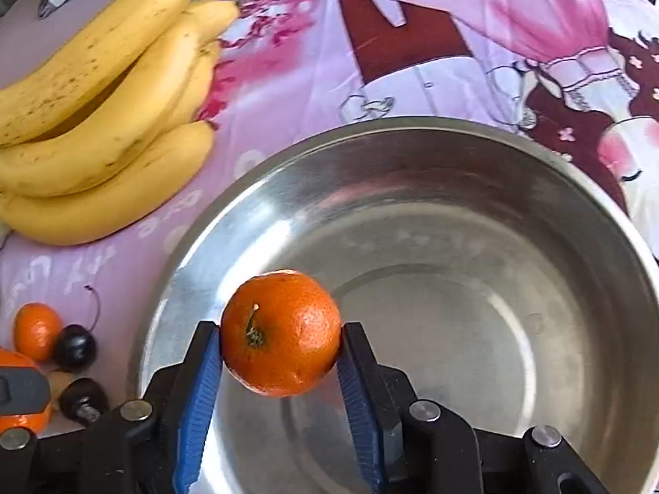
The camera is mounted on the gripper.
(1) If one sentence says the cloth at x=522, y=39 is not left of centre and another says the cloth at x=522, y=39 is not right of centre, which sentence is wrong, the first or the second?
Solution: the second
(2) Dragging the cloth at x=522, y=39 to the left in the image: toward the centre or away from the centre?
Solution: toward the centre
